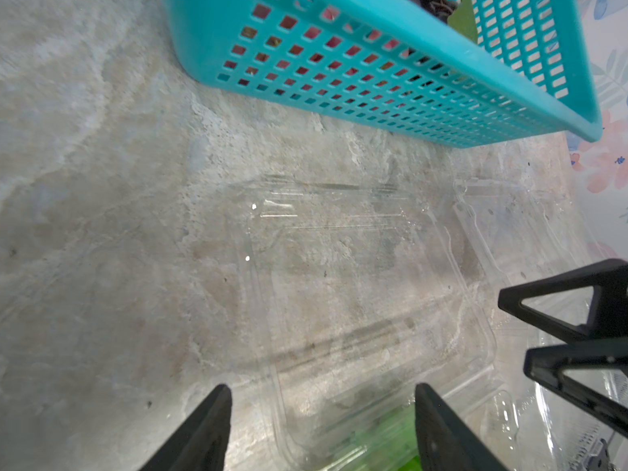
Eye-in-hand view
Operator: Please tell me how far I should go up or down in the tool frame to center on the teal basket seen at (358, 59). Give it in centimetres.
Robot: up 10.2
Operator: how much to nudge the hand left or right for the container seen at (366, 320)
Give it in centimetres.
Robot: right 3.0
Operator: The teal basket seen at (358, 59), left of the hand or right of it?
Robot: right
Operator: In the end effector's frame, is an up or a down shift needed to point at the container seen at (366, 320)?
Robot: down
